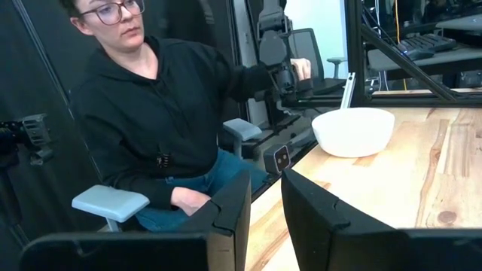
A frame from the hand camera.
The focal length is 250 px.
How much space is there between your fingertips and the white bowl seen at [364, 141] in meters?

0.399 metres

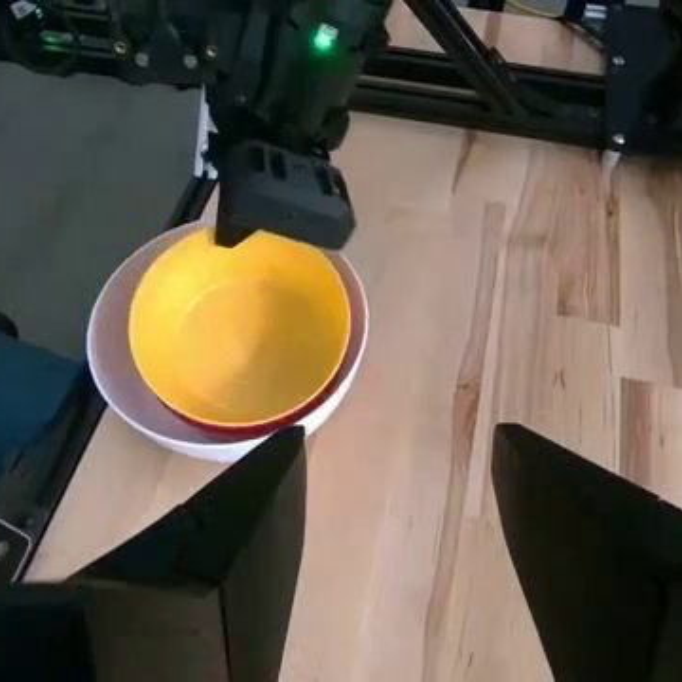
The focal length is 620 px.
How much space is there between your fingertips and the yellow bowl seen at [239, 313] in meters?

0.305 metres

